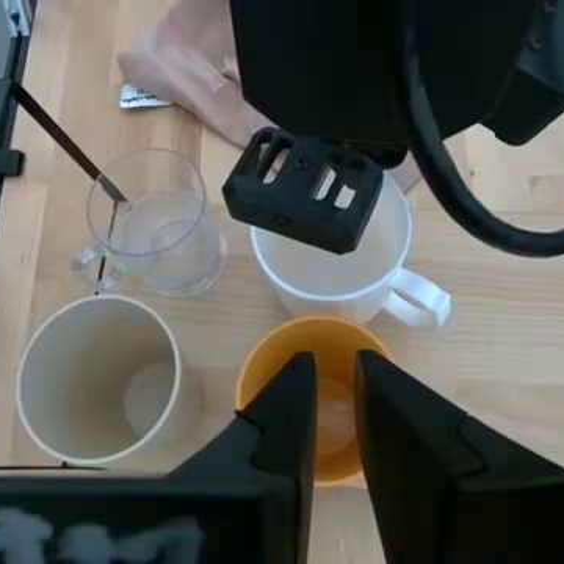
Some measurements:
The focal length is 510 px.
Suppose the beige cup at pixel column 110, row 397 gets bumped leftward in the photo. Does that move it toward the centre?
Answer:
no
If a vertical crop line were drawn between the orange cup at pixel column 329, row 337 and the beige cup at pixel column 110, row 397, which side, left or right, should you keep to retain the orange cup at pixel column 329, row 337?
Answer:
right
